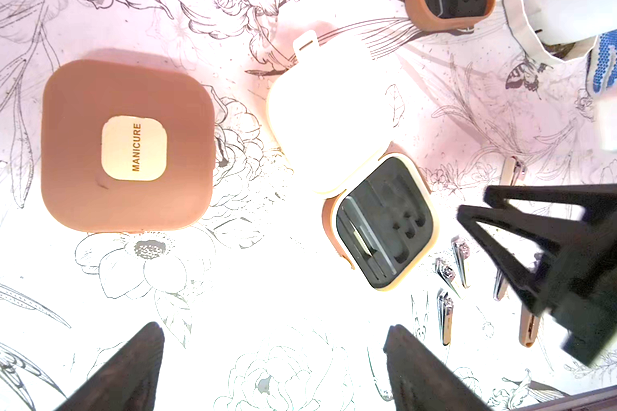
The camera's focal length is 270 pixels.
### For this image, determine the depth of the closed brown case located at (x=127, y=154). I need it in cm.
approx. 18.7 centimeters

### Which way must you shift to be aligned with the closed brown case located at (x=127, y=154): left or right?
left

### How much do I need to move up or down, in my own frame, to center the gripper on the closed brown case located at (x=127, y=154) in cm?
2.2 centimeters up

